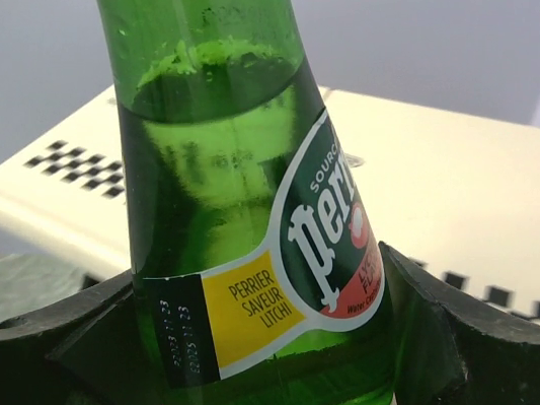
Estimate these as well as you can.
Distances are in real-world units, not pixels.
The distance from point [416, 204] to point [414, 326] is one hundred eighty-eight millimetres.
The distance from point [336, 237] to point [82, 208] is two hundred seventy-three millimetres.
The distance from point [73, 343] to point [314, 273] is forty-eight millimetres.
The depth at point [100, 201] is three hundred fourteen millimetres.
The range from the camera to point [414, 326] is ninety-six millimetres.
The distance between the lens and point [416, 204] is two hundred sixty-nine millimetres.
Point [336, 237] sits eighty-nine millimetres from the camera.
